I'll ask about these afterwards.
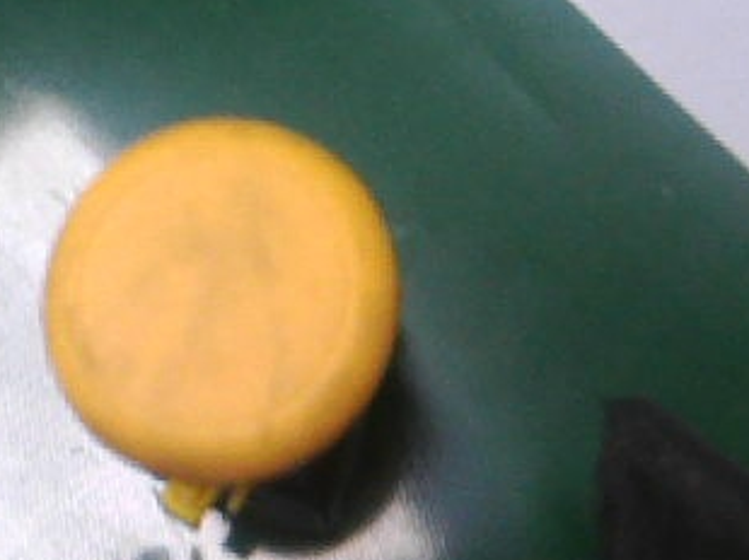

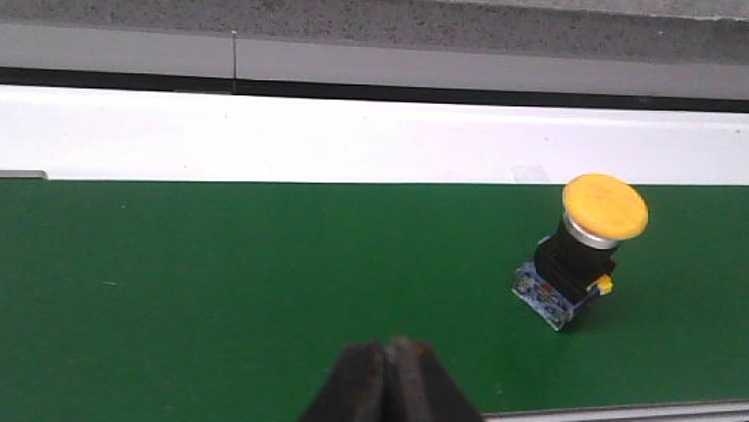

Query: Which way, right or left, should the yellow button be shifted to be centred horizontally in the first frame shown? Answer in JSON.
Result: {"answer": "right"}
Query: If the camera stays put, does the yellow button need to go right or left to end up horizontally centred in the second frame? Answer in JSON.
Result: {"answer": "left"}
